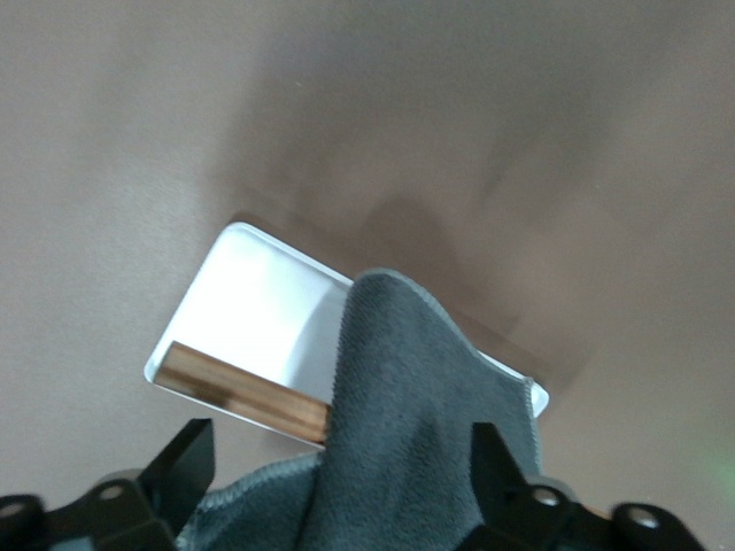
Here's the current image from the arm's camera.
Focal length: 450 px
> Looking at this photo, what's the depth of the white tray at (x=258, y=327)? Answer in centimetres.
around 25 cm
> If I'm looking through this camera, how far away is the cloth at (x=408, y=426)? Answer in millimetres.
around 169 mm
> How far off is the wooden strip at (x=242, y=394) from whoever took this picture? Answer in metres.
around 0.15 m
